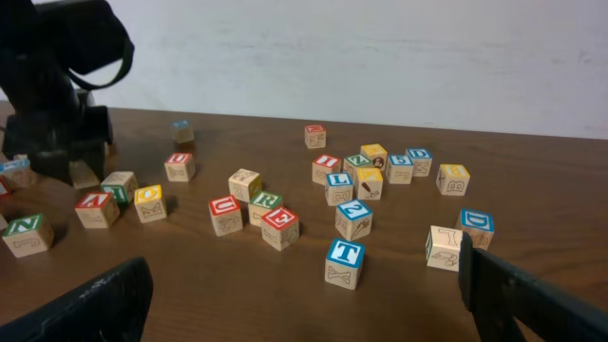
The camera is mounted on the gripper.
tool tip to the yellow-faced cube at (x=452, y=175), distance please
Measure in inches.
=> ~14.2 in.
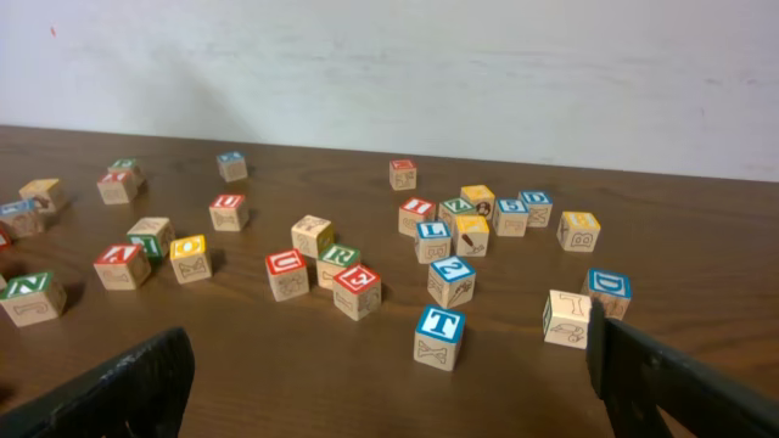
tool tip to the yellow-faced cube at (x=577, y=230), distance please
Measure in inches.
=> ~14.1 in.
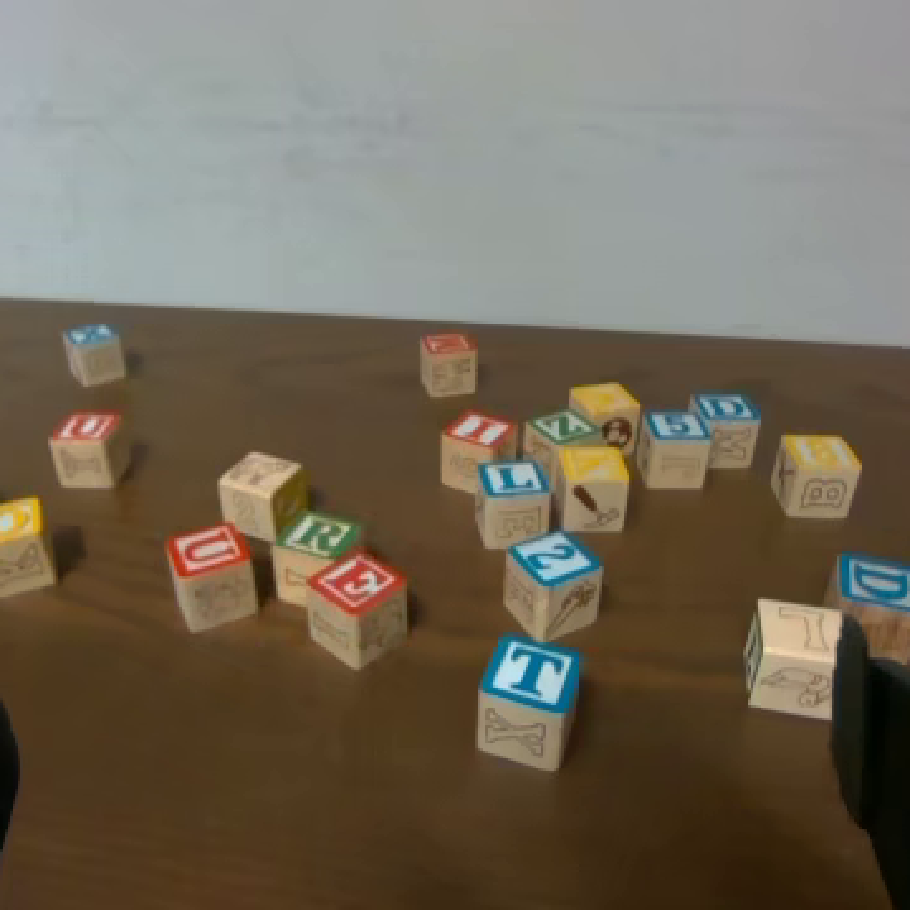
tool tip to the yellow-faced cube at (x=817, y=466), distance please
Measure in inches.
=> ~14.2 in.
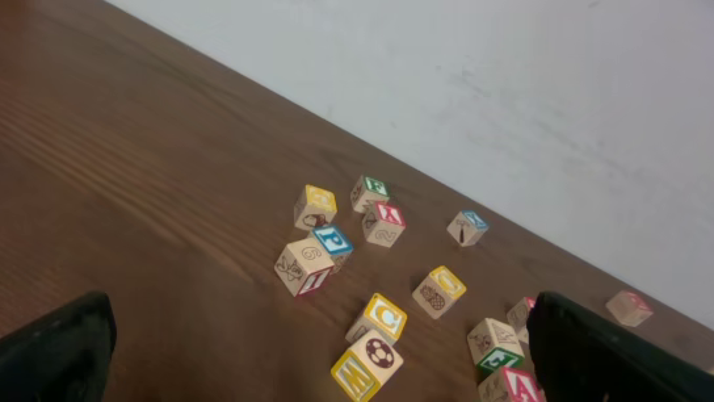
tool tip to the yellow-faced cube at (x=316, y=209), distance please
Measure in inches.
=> ~11.5 in.
